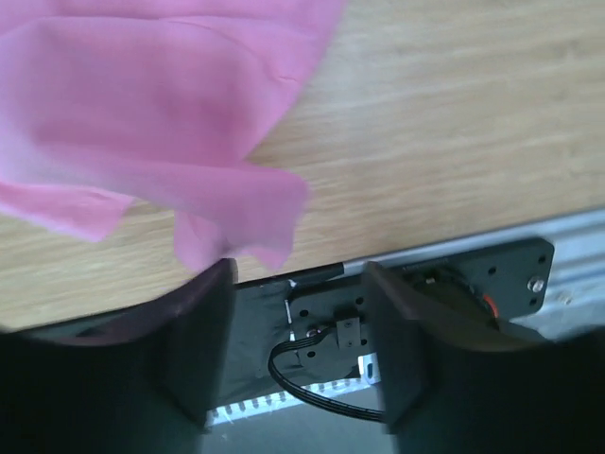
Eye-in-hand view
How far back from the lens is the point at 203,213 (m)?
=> about 0.195 metres
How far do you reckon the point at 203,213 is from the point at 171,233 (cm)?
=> about 4.0 centimetres
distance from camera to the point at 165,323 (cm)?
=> about 8.2 centimetres
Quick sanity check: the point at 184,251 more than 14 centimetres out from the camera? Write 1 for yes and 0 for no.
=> 1
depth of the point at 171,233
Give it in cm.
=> about 22.3 centimetres
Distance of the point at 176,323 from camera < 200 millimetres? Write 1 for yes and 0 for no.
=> 1
